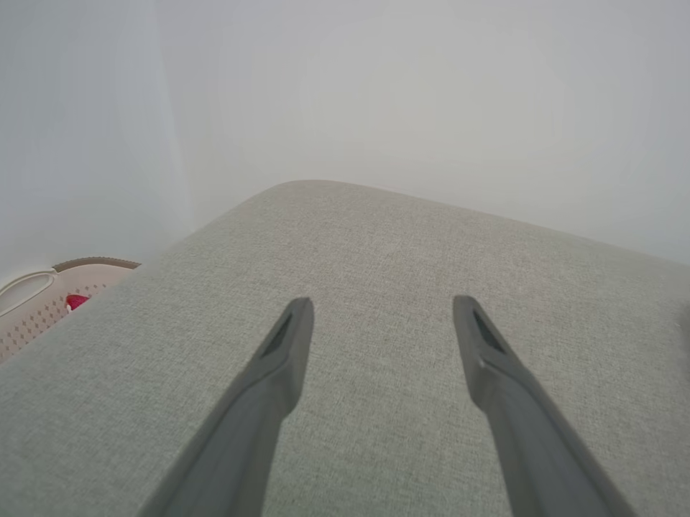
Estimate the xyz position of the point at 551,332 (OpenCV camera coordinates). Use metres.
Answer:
(0.148, 0.054, 0.239)

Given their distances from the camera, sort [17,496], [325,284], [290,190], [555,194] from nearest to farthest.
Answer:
[17,496] < [325,284] < [290,190] < [555,194]

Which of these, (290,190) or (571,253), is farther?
(290,190)

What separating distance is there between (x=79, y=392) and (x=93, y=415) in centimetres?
2.1

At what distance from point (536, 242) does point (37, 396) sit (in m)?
0.41

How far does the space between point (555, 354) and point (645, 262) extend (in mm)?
201

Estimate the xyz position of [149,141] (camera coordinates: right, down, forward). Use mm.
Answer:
(-370, -223, 702)

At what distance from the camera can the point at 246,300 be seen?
0.27 metres

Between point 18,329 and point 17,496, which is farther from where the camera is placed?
point 18,329

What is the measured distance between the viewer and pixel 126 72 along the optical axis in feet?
2.00

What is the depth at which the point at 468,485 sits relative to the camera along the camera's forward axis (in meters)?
0.17

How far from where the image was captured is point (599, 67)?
416 millimetres

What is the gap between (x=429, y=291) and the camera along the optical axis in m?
0.27

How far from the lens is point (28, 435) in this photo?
0.656ft

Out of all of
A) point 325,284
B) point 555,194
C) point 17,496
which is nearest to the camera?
point 17,496

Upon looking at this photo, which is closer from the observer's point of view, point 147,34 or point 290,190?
point 290,190

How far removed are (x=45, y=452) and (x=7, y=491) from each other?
0.070 ft

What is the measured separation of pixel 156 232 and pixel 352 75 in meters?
0.54

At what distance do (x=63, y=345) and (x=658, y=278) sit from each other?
1.584ft

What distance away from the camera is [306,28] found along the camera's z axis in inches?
20.92

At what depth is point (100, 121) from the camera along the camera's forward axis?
1.991ft

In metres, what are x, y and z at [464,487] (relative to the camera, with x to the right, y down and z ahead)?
(0.059, 0.114, 0.170)

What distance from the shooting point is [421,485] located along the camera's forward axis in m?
0.17
